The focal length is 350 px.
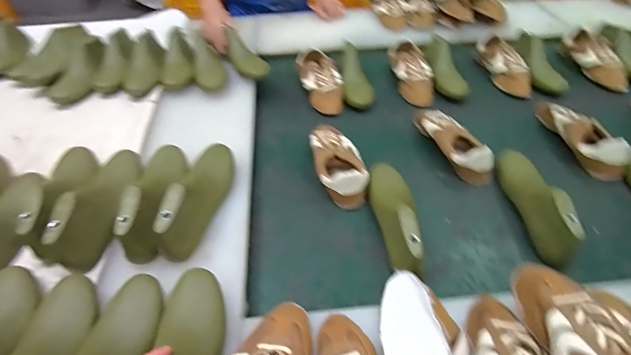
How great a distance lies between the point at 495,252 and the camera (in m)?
0.621

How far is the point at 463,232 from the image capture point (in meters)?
0.665

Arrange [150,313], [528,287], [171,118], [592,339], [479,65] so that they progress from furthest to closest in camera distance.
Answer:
[479,65] → [171,118] → [150,313] → [528,287] → [592,339]

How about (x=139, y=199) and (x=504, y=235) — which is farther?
(x=504, y=235)

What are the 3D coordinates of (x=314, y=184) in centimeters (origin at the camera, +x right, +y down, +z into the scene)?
(-0.2, 1.4, 73.9)

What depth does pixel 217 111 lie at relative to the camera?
877 millimetres

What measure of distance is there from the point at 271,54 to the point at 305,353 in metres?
0.917

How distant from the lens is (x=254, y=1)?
1.367 meters

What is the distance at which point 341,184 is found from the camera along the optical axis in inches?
25.98

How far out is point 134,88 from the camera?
0.907 meters

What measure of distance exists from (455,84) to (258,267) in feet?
2.394

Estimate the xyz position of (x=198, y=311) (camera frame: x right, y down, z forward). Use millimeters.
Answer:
(-159, 183, 482)

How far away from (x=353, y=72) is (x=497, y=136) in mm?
409

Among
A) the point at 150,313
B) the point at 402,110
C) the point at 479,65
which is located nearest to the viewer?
the point at 150,313

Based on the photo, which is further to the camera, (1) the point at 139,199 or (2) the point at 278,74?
(2) the point at 278,74

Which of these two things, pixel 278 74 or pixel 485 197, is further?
pixel 278 74

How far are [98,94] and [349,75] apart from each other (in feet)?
2.171

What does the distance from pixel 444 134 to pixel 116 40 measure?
35.02 inches

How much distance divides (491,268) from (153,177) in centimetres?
60.8

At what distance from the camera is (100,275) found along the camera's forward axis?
1.815ft

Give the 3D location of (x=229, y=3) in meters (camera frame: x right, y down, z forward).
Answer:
(-0.329, -0.668, 1.351)

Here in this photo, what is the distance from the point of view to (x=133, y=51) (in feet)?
3.102

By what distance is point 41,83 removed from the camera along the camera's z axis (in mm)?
919
